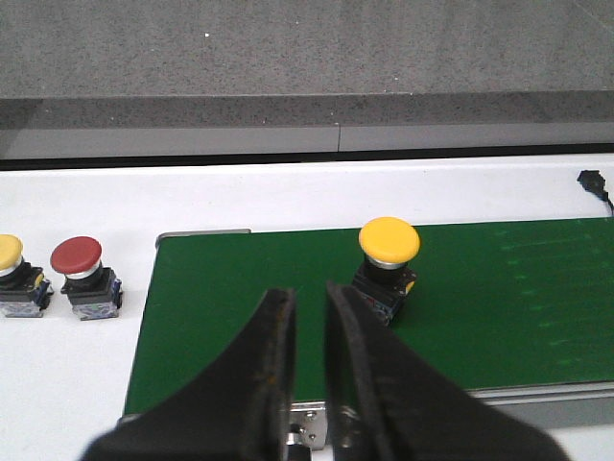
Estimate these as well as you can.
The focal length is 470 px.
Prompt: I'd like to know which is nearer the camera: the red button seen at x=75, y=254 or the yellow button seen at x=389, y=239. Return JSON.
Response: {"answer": "yellow button"}

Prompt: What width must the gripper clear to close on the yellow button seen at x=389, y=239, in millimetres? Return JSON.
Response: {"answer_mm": 40}

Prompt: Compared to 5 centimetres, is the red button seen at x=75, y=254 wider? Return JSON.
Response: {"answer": false}

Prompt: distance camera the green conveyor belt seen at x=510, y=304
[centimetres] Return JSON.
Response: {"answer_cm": 35.3}

